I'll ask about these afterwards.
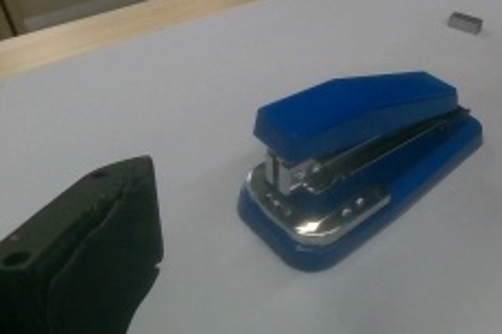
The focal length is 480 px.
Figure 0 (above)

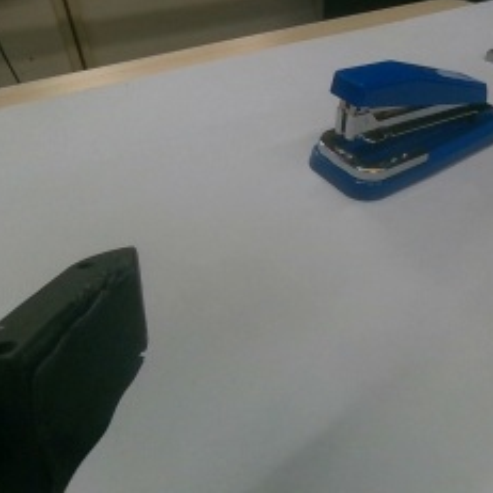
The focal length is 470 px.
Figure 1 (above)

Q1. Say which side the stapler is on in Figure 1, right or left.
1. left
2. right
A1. 2.

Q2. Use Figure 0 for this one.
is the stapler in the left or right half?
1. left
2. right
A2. 2.

